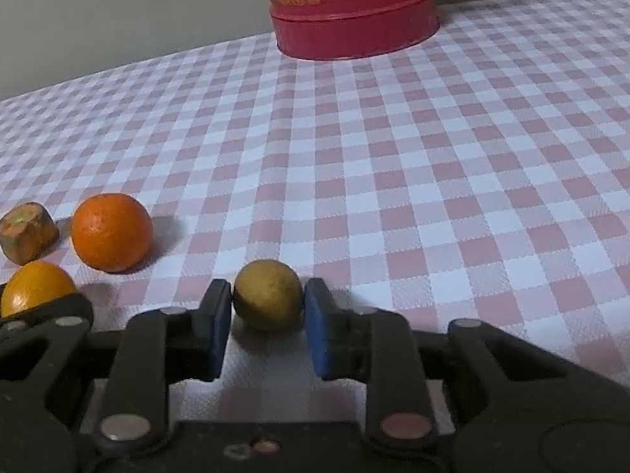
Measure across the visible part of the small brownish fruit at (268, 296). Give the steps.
Actual size ≈ 2.4 cm
Edges: (268, 258), (268, 333)
Apparent size = 333 − 258 = 75 px
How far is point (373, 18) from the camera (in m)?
0.351
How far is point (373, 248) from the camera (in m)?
0.189
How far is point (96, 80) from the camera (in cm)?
48.9
